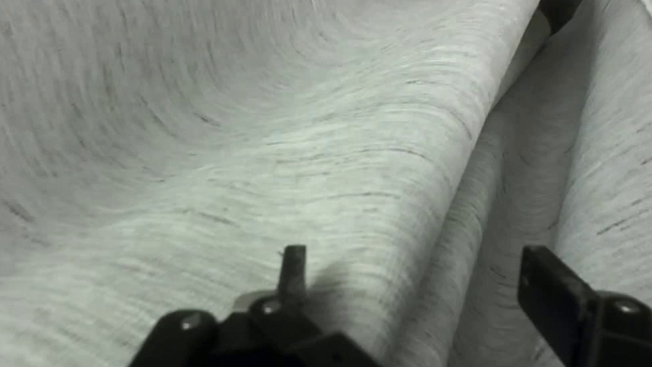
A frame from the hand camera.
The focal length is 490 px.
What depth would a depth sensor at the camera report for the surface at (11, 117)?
About 20.5 cm from the camera.
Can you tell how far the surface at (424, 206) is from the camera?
Estimated at 18.5 cm.
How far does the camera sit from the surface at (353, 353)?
Its depth is about 9.4 cm.
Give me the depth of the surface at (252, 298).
13.4 cm.
